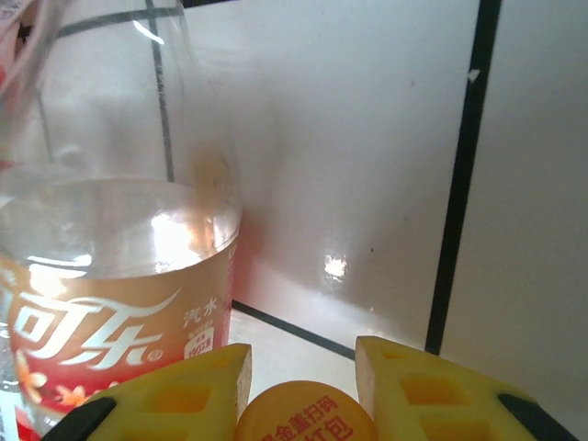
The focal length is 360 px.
Are the camera and the orange cap @ 303,418 separated by more than 20 cm?
No
Of the surface at 474,241 and the surface at 90,47, which has the smaller depth?
That's the surface at 474,241.
What's the distance to the surface at 507,175 from the camera position, in centimeters?
7.3 cm or so.
What's the camera depth reading for the surface at 417,373, in centimeters?
Maybe 7.0 cm.
Give me the range from the camera to the surface at 206,176. Report lengths in centimeters.
The surface at 206,176 sits about 12.4 cm away.
